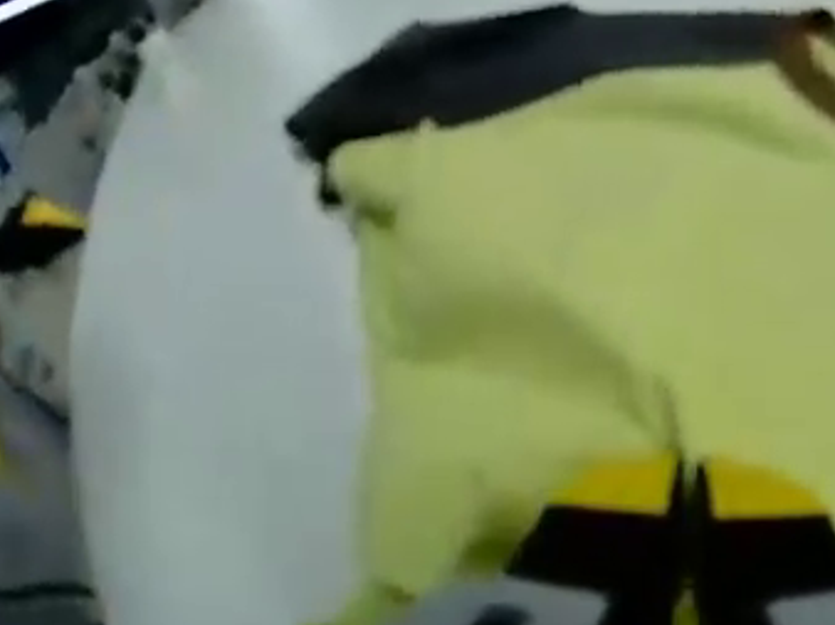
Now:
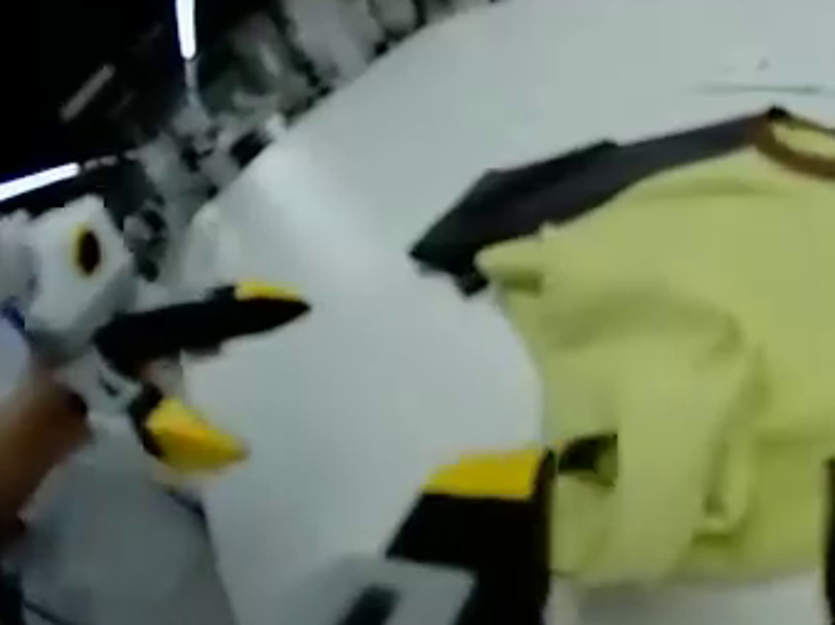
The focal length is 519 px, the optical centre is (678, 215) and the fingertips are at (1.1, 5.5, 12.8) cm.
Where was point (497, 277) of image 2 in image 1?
[351, 196]
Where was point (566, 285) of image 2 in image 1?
[430, 234]
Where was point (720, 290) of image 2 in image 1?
[668, 312]
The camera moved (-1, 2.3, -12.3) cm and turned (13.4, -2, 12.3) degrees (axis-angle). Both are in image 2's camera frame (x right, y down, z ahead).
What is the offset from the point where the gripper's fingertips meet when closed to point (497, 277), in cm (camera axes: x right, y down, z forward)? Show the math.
Match in image 1: (351, 196)
Lens distortion: too large to triangulate
Depth ≈ 30.9 cm
Right of the camera ≈ -11.3 cm
Down from the camera ≈ 3.9 cm
Offset = (right, down, depth) - fingertips = (-11.3, 3.9, 30.9) - (1.1, 5.5, 12.8) = (-12.4, -1.6, 18.1) cm
Between the fingers? no
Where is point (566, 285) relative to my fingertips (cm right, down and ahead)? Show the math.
Match in image 1: (430, 234)
Lens distortion: large, but it has little effect on this depth
With the camera's turn undone = (430, 234) rotated by (-13.4, 2, -12.3) degrees = (464, 410)
Parallax in y = 410 - 285 = 125 px
Pixels from centre = 410 - 215 = 195 px
Depth = (focal length · move down - pixels from centre · move ahead) / parallax = (519 · 2.3 - 195 · (-12.3)) / 125 = (1193.7 - (-2398.5)) / 125 = 3592.2 / 125 = 28.7 cm
Right of the camera = (x - centre x) · depth / focal length = (566 - 678) · 28.7 / 519 = -6.2 cm
Down from the camera = (y - centre y) · depth / focal length = (285 - 215) · 28.7 / 519 = 3.9 cm
Offset = (right, down, depth) - fingertips = (-6.2, 3.9, 28.7) - (1.1, 5.5, 12.8) = (-7.3, -1.6, 15.9) cm
Between the fingers? no
